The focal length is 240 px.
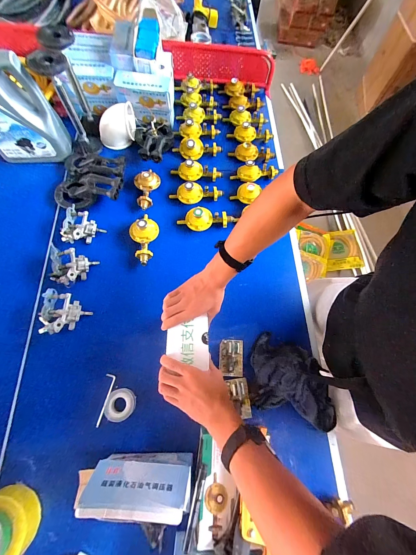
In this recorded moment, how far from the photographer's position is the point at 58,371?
23.66 inches

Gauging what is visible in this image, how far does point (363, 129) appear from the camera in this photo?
253 millimetres

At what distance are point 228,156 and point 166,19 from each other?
19.96 inches

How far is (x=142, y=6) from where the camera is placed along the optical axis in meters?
0.770

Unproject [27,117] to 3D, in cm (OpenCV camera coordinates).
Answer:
(-50.2, -44.8, 67.8)

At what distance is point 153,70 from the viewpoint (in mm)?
776

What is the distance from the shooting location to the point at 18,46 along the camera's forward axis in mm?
810

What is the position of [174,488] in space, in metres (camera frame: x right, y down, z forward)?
(-0.056, 0.375, 0.449)

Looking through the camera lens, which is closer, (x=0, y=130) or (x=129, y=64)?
(x=0, y=130)

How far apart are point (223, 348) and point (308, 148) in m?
1.904

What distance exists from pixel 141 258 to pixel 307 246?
108.0cm

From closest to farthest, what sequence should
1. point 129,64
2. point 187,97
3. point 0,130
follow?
point 0,130 → point 129,64 → point 187,97

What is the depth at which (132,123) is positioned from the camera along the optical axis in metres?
0.823

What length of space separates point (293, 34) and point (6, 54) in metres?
2.433

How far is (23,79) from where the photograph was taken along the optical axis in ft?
2.011

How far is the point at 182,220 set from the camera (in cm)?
73.9

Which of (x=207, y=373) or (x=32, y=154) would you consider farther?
(x=32, y=154)

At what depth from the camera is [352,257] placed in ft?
4.657

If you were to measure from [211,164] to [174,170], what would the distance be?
129 mm

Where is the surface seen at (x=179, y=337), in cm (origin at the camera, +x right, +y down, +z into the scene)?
(-5.8, 12.9, 53.0)

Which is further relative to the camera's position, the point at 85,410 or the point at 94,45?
the point at 94,45

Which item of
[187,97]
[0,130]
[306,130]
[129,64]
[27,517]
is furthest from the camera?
[306,130]

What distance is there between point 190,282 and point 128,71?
0.758 metres
